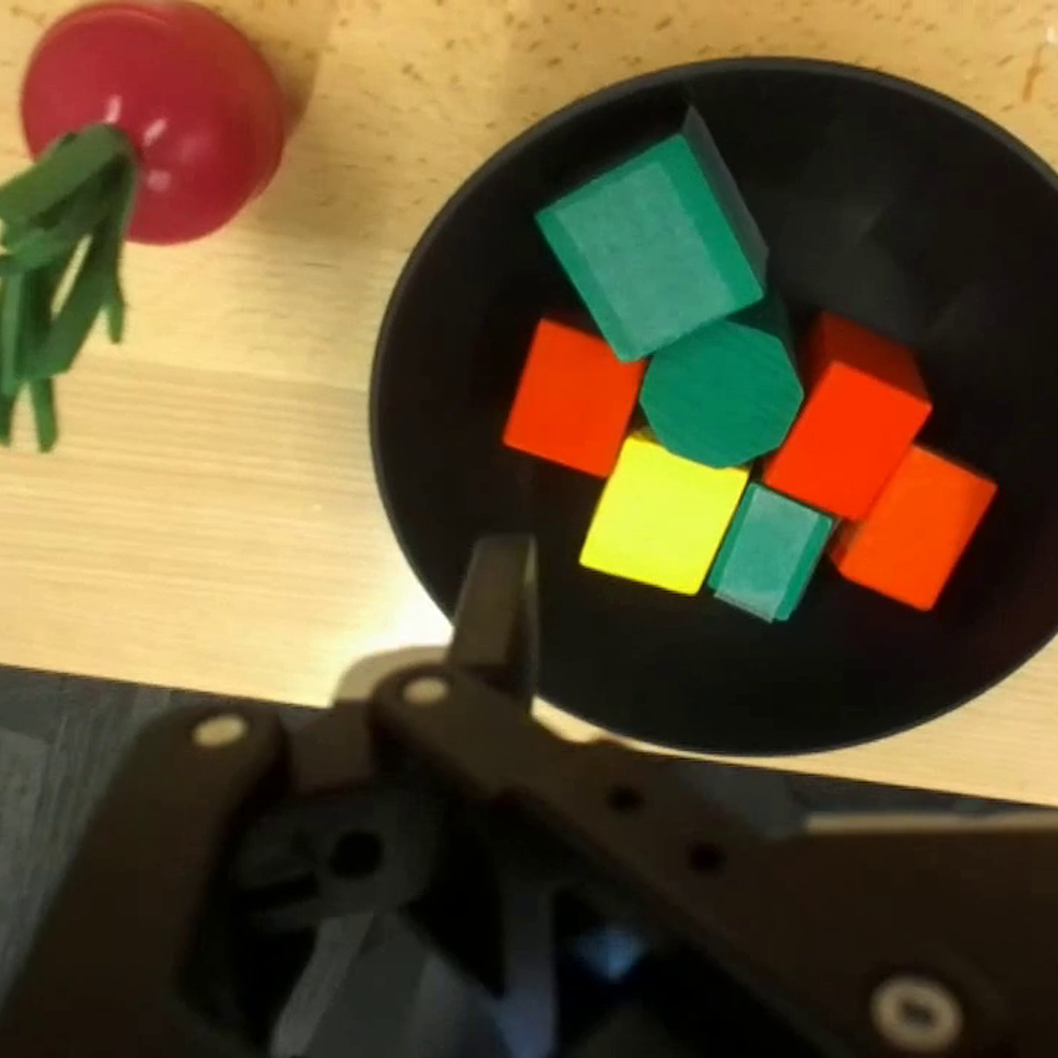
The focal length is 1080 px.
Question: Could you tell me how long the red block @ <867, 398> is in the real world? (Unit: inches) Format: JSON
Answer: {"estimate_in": 1.8}

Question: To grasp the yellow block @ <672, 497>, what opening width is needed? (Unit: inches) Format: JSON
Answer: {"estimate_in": 1.3}

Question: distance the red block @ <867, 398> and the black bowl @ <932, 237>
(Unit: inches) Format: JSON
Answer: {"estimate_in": 1.9}

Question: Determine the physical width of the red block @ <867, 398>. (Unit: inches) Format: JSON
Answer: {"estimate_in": 1.1}

